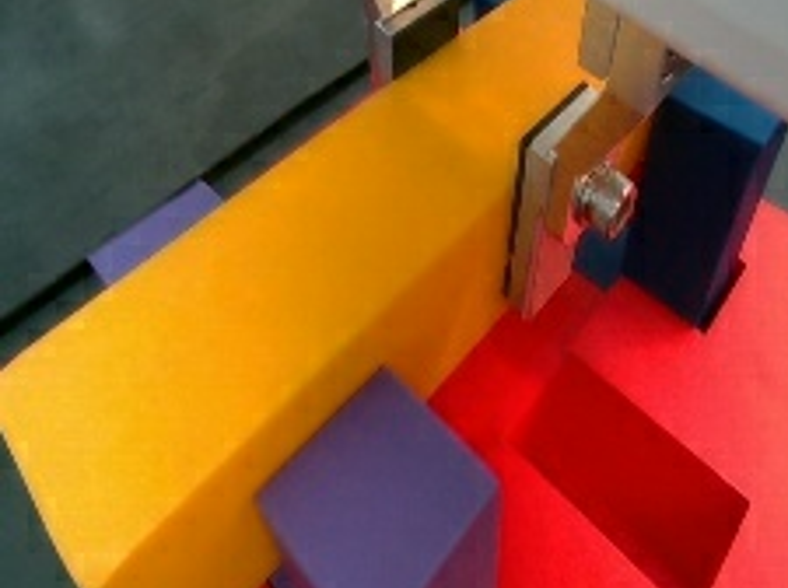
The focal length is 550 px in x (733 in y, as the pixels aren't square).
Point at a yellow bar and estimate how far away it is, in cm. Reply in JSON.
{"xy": [145, 428], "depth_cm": 8.4}
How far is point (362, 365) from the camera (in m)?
0.100
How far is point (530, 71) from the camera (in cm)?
13.2
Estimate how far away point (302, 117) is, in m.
0.349
